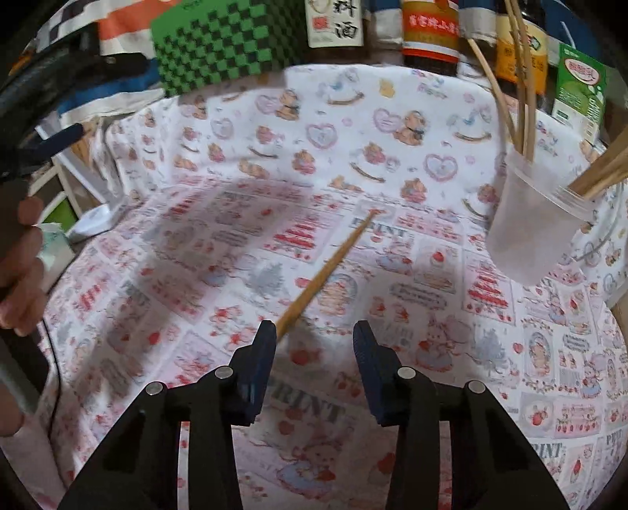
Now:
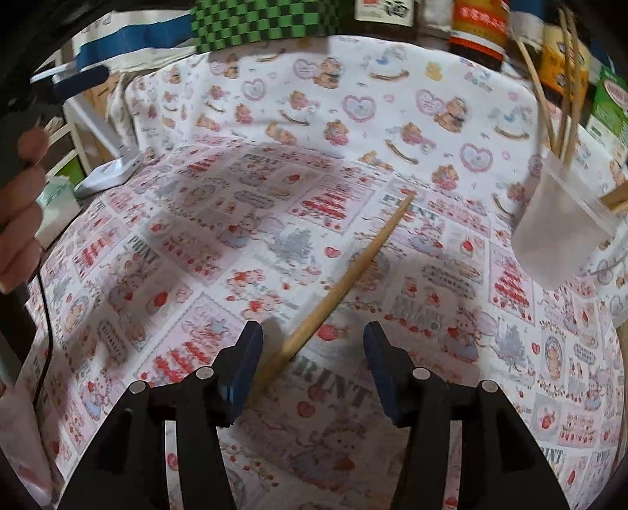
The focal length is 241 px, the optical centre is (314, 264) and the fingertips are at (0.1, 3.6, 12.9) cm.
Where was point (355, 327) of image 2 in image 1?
[326, 350]
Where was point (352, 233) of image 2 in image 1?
[321, 261]
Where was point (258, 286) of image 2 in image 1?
[238, 320]
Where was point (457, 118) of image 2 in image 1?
[417, 131]
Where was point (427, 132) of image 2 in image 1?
[388, 150]
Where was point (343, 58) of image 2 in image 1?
[300, 89]
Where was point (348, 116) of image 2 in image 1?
[312, 144]
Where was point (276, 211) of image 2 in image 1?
[250, 248]
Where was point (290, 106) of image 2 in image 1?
[258, 142]
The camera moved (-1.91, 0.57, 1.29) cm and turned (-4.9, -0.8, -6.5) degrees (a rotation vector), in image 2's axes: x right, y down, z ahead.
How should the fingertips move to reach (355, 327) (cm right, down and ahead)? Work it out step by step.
Match in image 1: (326, 350)
Lens distortion: small
Corrected for the turn = (326, 350) rotated by (4.9, 0.8, 6.5) degrees = (321, 328)
Parallax in x = 321 - 355 = -34 px
Pixels from centre = 321 - 314 = 7 px
Depth = (focal length * move right - pixels from centre * move ahead) / parallax = (241 * (-1.91) - 7 * 1.29) / (-34) = (-460.31 - 9.03) / (-34) = -469.34 / (-34) = 13.8 cm
Right of the camera = (x - centre x) * depth / focal length = (355 - 314) * 13.8 / 241 = 2.3 cm
Down from the camera = (y - centre y) * depth / focal length = (327 - 264) * 13.8 / 241 = 3.6 cm
Offset = (right, down, depth) - fingertips = (2.3, 3.6, 13.8) - (0.1, 3.6, 12.9) = (2.2, 0.0, 0.9) cm
Would the fingertips close on that exact spot? maybe
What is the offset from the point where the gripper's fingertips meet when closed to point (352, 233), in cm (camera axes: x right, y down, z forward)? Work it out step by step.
Match in image 1: (321, 261)
Lens distortion: small
Corrected for the turn = (321, 261) rotated by (4.9, 0.8, 6.5) degrees = (326, 241)
Parallax in x = 326 - 352 = -26 px
Pixels from centre = 326 - 314 = 12 px
Depth = (focal length * move right - pixels from centre * move ahead) / parallax = (241 * (-1.91) - 12 * 1.29) / (-26) = (-460.31 - 15.48) / (-26) = -475.79 / (-26) = 18.3 cm
Right of the camera = (x - centre x) * depth / focal length = (352 - 314) * 18.3 / 241 = 2.9 cm
Down from the camera = (y - centre y) * depth / focal length = (233 - 264) * 18.3 / 241 = -2.4 cm
Offset = (right, down, depth) - fingertips = (2.9, -2.4, 18.3) - (0.1, 3.6, 12.9) = (2.8, -6.0, 5.4) cm
Would the fingertips close on that exact spot? no
